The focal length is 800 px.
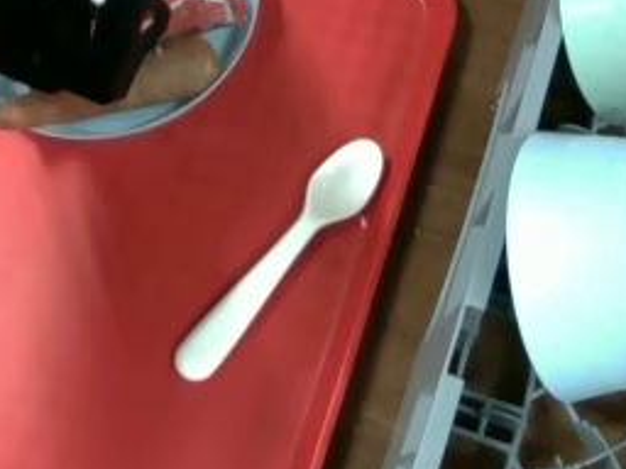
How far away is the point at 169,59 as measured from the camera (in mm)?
431

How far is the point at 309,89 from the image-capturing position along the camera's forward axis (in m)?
0.463

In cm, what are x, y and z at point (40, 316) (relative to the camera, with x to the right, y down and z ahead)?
(-14.4, 4.3, 42.3)

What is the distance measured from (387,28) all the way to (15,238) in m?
0.248

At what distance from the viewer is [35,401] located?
16.09 inches

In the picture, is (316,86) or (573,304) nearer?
(573,304)

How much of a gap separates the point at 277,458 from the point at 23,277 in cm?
16.6

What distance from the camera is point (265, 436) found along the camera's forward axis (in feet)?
1.316

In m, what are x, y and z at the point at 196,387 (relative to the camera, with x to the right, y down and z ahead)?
(-0.059, 0.077, 0.409)

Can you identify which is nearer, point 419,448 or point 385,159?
point 419,448

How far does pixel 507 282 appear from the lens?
39.4 centimetres

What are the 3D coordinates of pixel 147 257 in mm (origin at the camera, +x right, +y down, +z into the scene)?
(-89, 12, 432)

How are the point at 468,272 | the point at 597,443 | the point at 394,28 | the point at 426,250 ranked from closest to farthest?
the point at 468,272
the point at 597,443
the point at 426,250
the point at 394,28

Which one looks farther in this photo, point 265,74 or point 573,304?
point 265,74

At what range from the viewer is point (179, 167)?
44.9 centimetres

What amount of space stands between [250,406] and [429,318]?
10.2 cm

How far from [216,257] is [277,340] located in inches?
2.21

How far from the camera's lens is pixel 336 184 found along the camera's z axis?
1.422 feet

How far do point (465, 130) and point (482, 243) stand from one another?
14.0cm

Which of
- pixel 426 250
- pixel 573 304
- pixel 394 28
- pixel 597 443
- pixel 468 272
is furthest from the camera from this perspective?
pixel 394 28

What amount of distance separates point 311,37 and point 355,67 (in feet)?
0.110

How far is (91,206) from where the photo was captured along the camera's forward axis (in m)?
0.443

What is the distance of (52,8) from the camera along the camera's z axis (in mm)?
346
